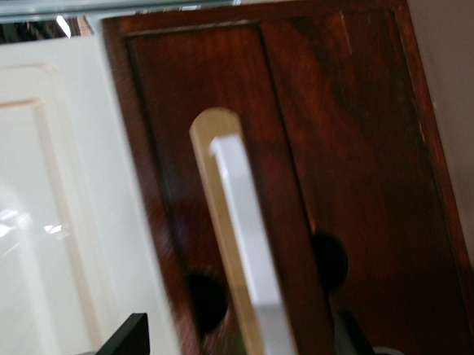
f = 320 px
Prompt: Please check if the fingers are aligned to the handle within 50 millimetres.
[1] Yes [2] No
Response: 1

